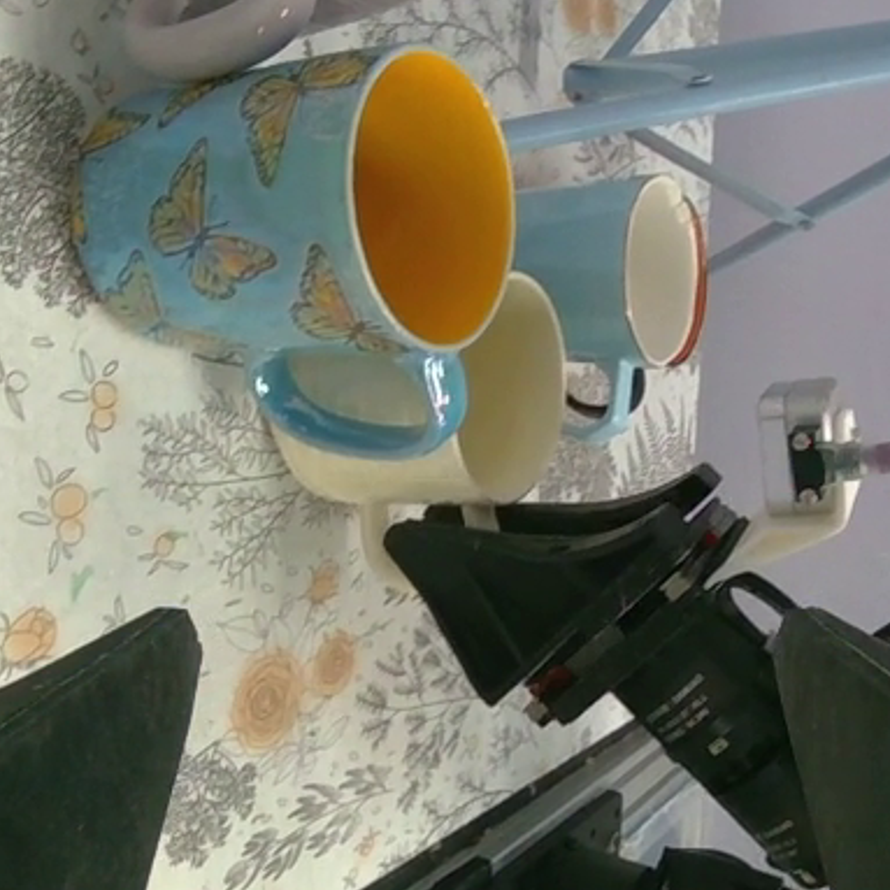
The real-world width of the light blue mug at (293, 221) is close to 13 cm.
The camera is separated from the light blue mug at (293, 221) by 26 cm.
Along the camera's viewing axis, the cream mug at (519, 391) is 42 cm out.
